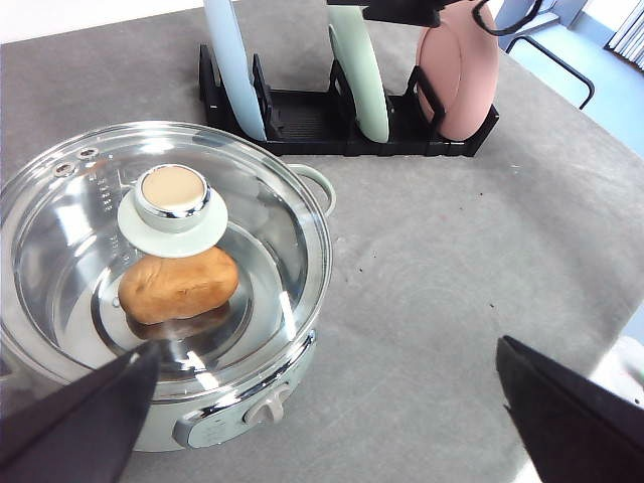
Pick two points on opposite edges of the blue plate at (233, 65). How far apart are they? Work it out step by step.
True size ~ 3.1 cm
Opposite edges: (220, 74), (248, 67)
Size in pixels = sqrt((248 - 220)**2 + (74 - 67)**2) = 29 px
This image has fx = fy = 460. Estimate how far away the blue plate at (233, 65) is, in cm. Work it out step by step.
Depth = focal length * true size / size in pixels = 460 * 3.1 / 29 = 49.2 cm
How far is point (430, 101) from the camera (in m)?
0.667
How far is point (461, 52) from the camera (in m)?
0.578
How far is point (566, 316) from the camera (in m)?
0.576
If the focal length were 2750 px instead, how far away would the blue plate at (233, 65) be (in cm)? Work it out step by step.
Depth = focal length * true size / size in pixels = 2750 * 3.1 / 29 = 294.0 cm
